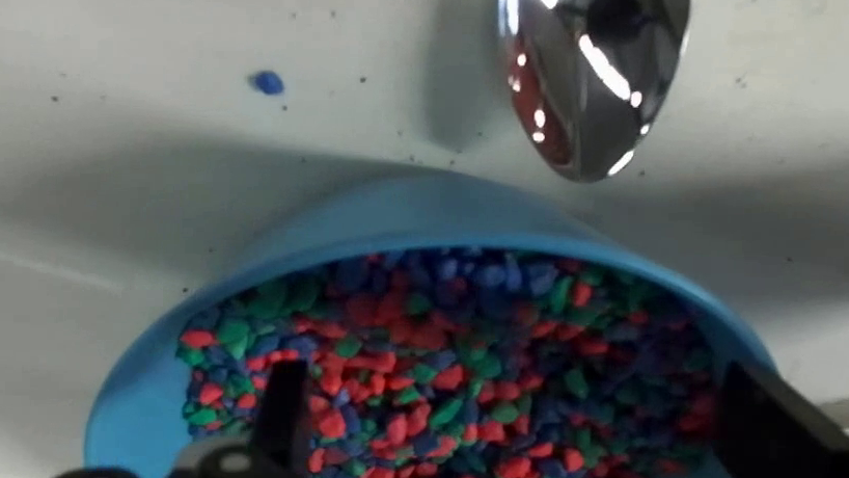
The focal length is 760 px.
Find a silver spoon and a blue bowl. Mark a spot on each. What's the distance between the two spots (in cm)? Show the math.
Silver spoon: pixel (591, 25), depth ≈ 15.5 cm
Blue bowl: pixel (433, 209), depth ≈ 16.0 cm
Offset across the image ≈ 4.9 cm
Depth offset = 16.0 - 15.5 = 0.5 cm
Total distance = √(offset across the image² + depth offset²) = √(4.9² + 0.5²) = 4.9 cm
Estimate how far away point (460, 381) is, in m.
0.210
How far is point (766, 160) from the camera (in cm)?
20.6
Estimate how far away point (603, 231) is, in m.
0.221
